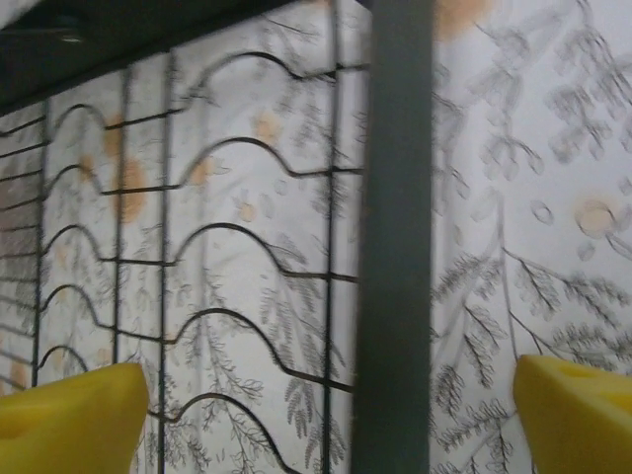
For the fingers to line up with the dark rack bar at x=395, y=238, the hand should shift 2.6 cm to the right.
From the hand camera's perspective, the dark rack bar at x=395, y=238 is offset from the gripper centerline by 0.9 cm up.
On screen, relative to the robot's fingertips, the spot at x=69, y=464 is lower.
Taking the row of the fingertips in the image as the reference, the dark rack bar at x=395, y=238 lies above it.
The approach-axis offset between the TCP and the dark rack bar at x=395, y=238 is 5.9 cm.
